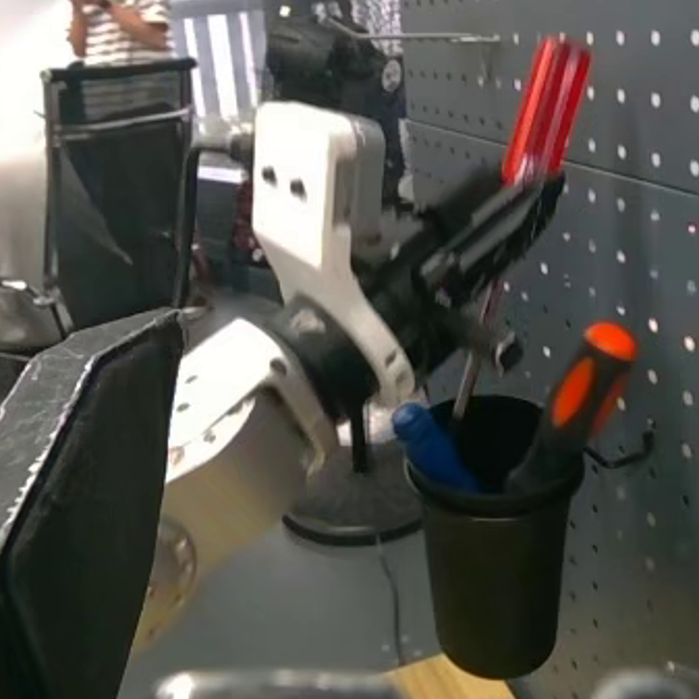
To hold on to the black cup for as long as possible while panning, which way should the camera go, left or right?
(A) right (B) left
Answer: (A)
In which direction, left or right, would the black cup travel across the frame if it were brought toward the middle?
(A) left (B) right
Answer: (A)
